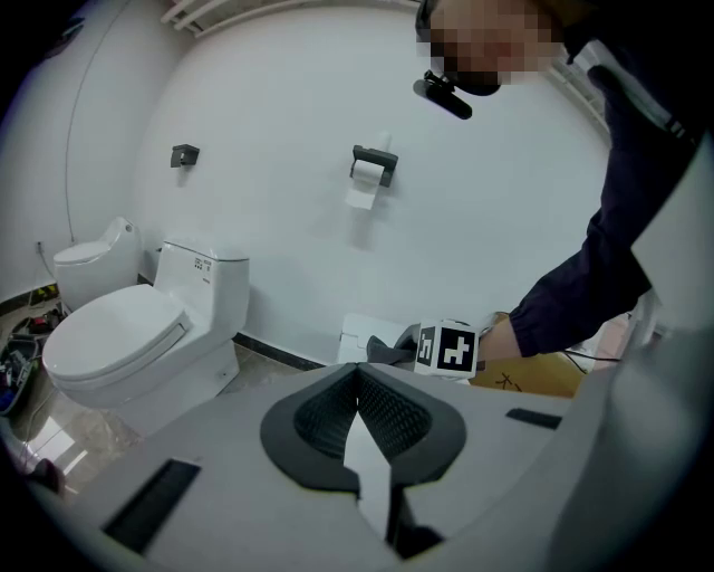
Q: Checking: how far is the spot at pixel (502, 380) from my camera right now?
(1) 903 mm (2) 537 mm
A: 2
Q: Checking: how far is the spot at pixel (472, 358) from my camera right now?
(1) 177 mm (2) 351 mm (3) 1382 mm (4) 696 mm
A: 1
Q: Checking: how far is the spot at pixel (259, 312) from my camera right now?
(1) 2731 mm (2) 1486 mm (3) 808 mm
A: 3
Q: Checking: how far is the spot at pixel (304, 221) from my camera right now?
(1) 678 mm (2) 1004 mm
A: 1
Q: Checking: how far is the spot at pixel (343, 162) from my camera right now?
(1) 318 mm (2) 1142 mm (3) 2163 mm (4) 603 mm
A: 4
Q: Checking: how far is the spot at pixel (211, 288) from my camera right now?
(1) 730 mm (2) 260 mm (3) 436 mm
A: 3
